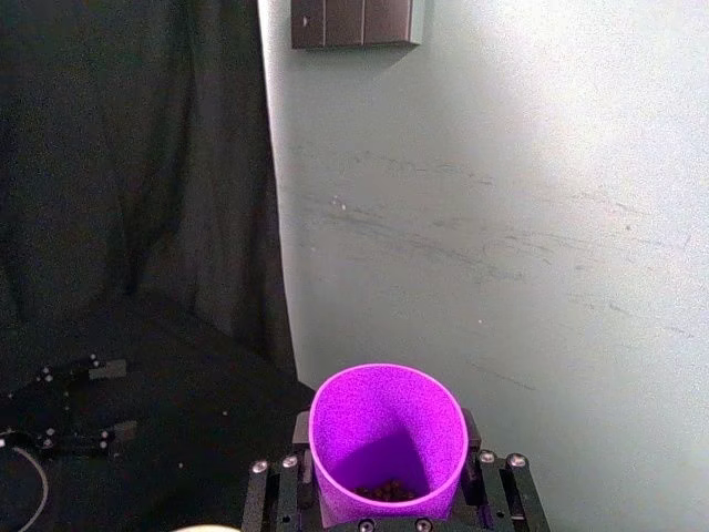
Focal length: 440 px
Operator: Find the distance between the spot at column 39, row 477 and the camera. In mm, please.
Robot: Approximately 471 millimeters.
Operator: Calculate the distance from the spot at column 634, row 96 to the spot at column 139, row 448. In mm, please.
Robot: Close to 735 millimeters.
Operator: What's the z-distance of the spot at column 634, row 96 from the camera, in mm?
Robot: Close to 532 millimeters.
